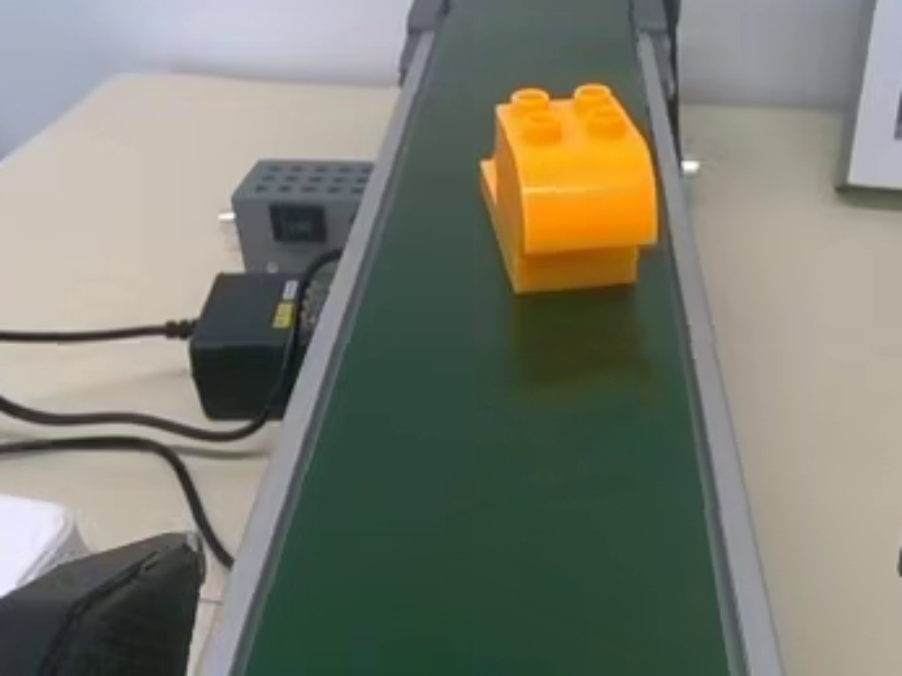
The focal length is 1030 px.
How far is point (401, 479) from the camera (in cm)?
22.4
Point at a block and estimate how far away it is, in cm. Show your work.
Position in the image: (570, 185)
Opposite edges: (562, 96), (578, 290)
Size in the image = √((578 − 562)² + (290 − 96)²) = 195 px
Physical size ≈ 5.3 cm
Distance = focal length × physical size ÷ size in the image = 1030 × 5.3 ÷ 195 = 28.0 cm
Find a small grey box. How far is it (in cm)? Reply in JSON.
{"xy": [289, 196], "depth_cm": 43.0}
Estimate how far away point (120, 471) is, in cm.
34.5
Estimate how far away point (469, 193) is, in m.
0.34
